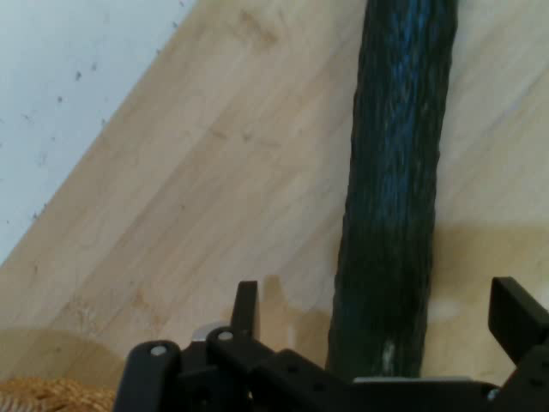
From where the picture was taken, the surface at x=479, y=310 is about 9 in away.
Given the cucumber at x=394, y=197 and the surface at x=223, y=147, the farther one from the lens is the surface at x=223, y=147.
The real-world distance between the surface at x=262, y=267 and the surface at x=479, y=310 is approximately 4 in.
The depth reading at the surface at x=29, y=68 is 12 in.
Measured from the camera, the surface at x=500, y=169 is 9 in away.
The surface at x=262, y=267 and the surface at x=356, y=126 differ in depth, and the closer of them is the surface at x=356, y=126.
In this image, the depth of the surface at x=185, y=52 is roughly 10 in.
